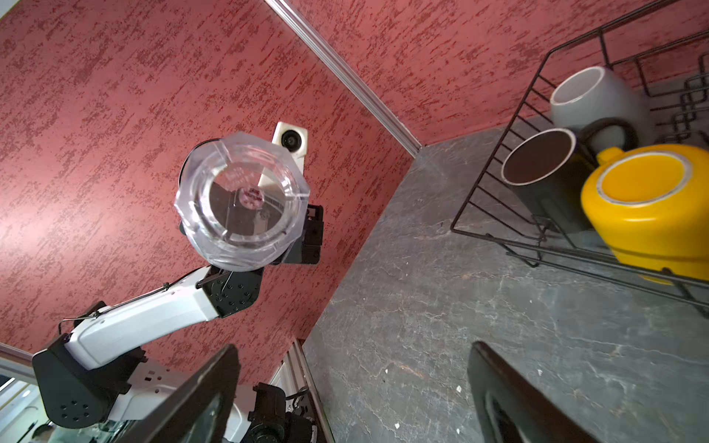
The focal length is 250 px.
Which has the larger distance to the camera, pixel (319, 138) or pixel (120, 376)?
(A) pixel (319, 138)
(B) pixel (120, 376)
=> (A)
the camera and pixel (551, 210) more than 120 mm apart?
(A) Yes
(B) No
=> (A)
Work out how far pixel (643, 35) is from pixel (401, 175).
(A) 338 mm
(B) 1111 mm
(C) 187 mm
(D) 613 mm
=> (D)
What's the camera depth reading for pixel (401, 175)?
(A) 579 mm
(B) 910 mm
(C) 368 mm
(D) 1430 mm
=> (B)
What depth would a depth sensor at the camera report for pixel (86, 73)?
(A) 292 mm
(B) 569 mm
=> (B)
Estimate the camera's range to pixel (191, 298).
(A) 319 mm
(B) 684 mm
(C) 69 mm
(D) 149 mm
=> (A)
